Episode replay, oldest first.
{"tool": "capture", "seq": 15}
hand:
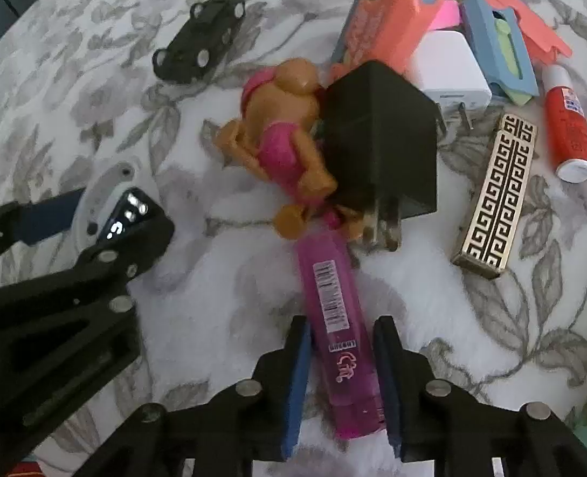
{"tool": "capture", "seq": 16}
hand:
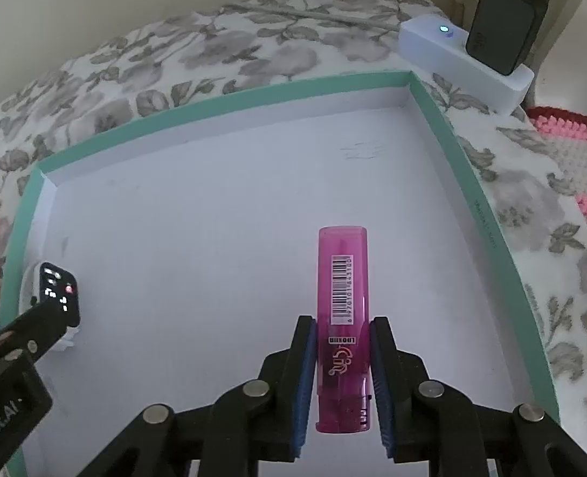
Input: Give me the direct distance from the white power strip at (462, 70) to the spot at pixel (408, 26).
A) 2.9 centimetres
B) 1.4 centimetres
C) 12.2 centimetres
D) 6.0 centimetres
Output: D
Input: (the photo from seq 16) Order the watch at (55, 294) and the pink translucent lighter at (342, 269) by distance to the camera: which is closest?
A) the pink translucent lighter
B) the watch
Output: A
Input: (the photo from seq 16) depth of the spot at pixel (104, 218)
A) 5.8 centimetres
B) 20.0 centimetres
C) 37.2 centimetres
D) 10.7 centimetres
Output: B
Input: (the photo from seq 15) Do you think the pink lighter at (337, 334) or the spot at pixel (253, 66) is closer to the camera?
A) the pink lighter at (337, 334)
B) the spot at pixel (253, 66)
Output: A
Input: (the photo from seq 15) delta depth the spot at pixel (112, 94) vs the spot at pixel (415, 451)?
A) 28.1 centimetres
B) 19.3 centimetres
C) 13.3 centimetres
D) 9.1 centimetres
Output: C
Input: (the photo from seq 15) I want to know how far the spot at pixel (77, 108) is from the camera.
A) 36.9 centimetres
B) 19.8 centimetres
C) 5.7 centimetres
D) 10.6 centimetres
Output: B
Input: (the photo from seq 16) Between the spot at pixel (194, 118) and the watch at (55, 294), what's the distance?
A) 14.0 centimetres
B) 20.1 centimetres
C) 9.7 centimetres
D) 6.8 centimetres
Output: A
